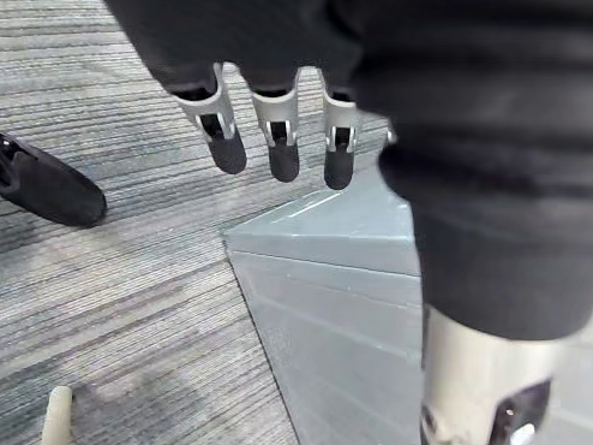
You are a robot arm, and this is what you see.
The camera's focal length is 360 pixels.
the point at [95, 227] z distance from camera (cm) = 51
the point at [401, 256] distance to camera (cm) = 23
the point at [12, 191]-to-point at [108, 70] depth gap (cm) = 9
